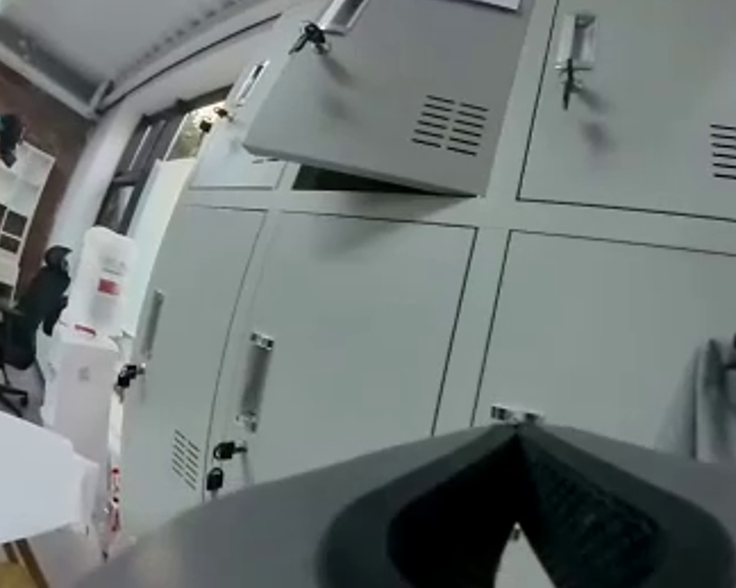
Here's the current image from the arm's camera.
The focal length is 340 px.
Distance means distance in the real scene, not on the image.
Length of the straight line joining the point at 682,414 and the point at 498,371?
147 millimeters
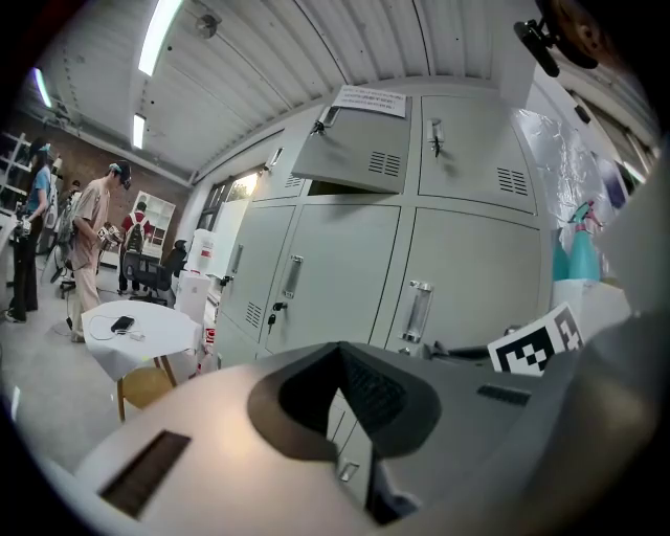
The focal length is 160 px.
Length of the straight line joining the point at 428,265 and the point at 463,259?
64 millimeters
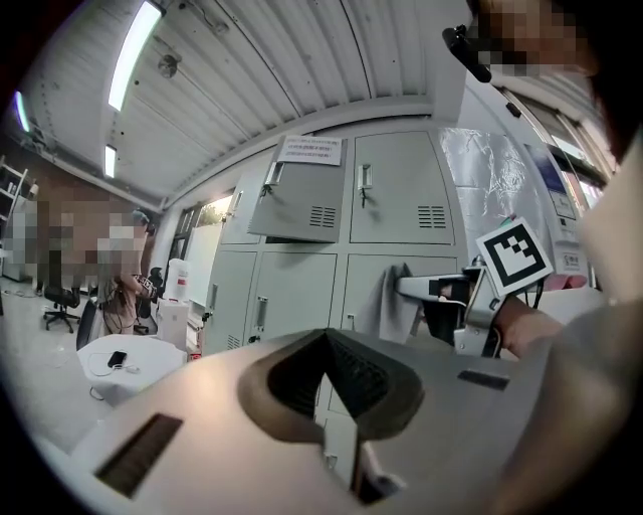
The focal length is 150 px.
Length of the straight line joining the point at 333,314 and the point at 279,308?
163 millimeters
